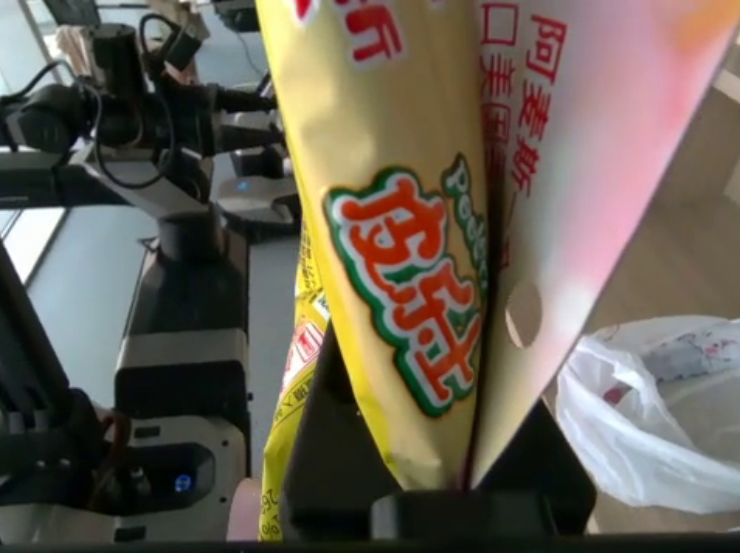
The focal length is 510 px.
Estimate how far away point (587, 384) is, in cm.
54.1
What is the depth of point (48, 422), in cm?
40.3
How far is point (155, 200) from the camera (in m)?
0.630
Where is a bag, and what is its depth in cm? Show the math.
Pixel: (705, 400)
Endpoints: (697, 317), (727, 510)
Size in pixels = sqrt((727 - 697)^2 + (510 - 317)^2) = 195 px
Real size: about 22.4 cm
Depth = focal length * real size / size in pixels = 510 * 22.4 / 195 = 58.6 cm
